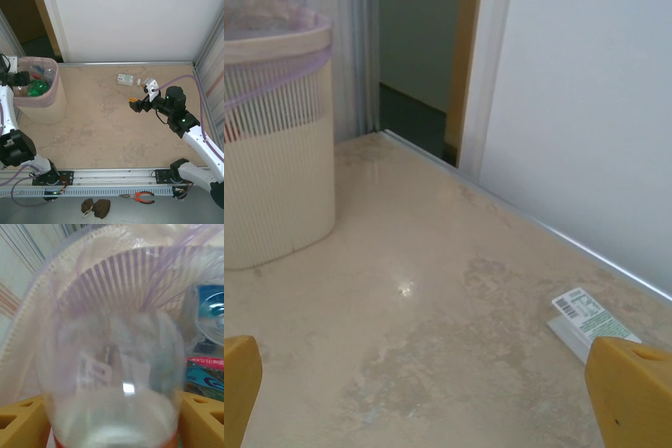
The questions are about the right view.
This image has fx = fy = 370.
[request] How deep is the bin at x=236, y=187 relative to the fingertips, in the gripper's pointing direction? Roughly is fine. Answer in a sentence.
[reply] The forward offset of the bin at x=236, y=187 from the gripper's fingertips along the gripper's axis is 33 centimetres.
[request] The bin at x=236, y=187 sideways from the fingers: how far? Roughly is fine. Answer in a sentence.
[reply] Centering the tool tip on the bin at x=236, y=187 calls for a sideways translation of 22 centimetres left.
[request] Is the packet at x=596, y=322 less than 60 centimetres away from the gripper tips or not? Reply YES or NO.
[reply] YES
